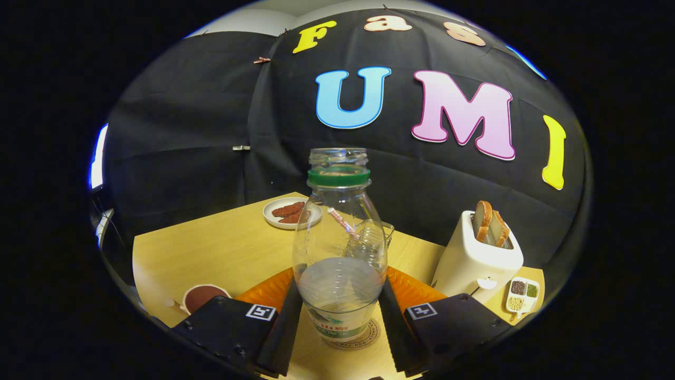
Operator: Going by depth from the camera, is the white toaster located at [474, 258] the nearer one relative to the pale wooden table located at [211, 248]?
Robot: Yes
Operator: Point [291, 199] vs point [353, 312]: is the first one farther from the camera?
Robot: Yes
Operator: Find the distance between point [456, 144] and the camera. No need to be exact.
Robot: About 40 cm
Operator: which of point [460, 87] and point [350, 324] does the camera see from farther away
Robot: Point [460, 87]
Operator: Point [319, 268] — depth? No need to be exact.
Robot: About 9 cm
